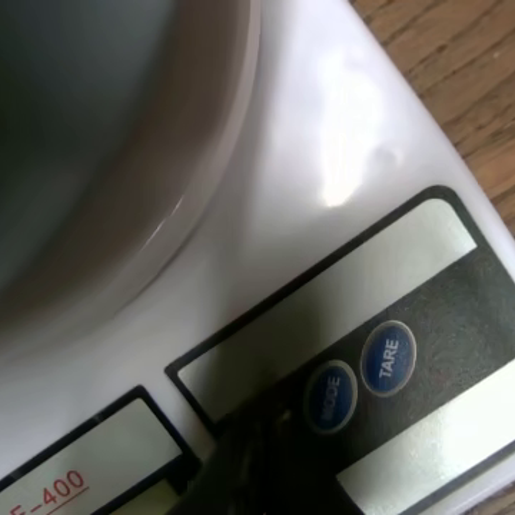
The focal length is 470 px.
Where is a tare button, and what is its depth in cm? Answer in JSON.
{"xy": [388, 355], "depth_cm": 9.4}
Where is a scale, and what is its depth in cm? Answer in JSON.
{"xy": [346, 305], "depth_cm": 9.3}
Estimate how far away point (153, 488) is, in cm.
9.8
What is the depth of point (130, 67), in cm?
9.1
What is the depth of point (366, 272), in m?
0.092
